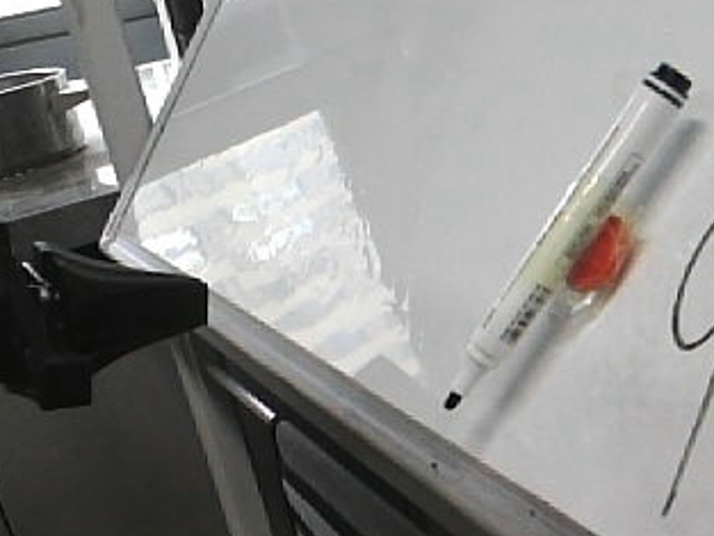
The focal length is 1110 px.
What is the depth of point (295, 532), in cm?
78.0
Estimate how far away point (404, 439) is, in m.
0.447
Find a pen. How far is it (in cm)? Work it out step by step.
Location: (648, 115)
Edge pixels: (454, 407), (678, 71)
Span in the image = sqrt((678 - 454)**2 + (407 - 71)**2) = 404 px
Actual span ~ 14.0 cm
Distance = focal length * actual span / span in the image = 1110 * 14.0 / 404 = 38.5 cm
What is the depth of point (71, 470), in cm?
112.9
